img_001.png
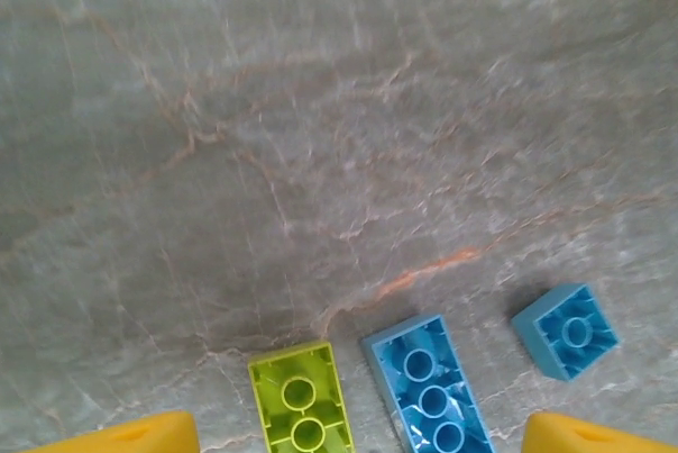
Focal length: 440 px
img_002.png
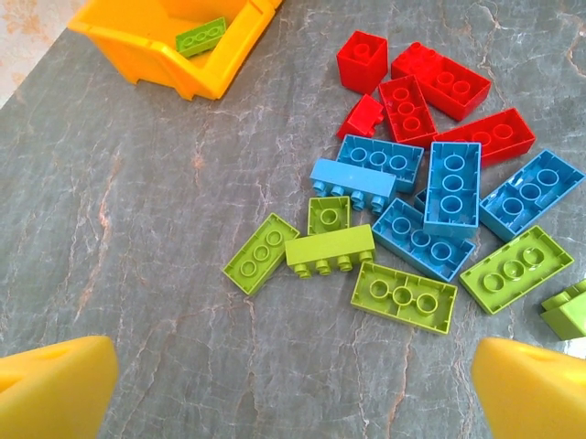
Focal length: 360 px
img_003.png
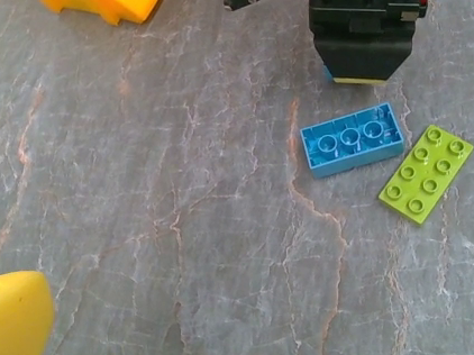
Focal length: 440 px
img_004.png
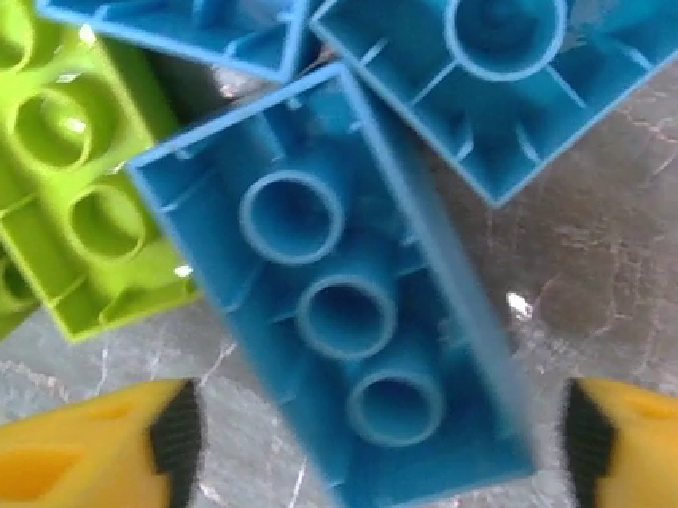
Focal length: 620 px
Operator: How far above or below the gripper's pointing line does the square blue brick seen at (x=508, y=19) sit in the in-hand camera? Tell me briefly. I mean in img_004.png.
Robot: About 2 inches up.
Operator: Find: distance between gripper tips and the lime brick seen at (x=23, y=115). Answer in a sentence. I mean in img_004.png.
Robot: It's 3 inches.
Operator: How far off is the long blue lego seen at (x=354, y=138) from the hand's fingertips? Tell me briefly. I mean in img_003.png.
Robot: About 9 inches straight-line.
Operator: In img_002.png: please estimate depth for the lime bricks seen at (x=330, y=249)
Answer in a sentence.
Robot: That's 10 inches.
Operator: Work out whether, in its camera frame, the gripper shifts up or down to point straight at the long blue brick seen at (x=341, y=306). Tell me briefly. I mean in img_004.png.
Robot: Up in the wrist-cam view.
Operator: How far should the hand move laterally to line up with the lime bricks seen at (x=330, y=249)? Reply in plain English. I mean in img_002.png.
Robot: 1 inch right to line up with the lime bricks seen at (x=330, y=249).
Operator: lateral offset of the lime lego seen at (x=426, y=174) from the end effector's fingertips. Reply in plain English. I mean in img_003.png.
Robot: 4 inches right to line up with the lime lego seen at (x=426, y=174).
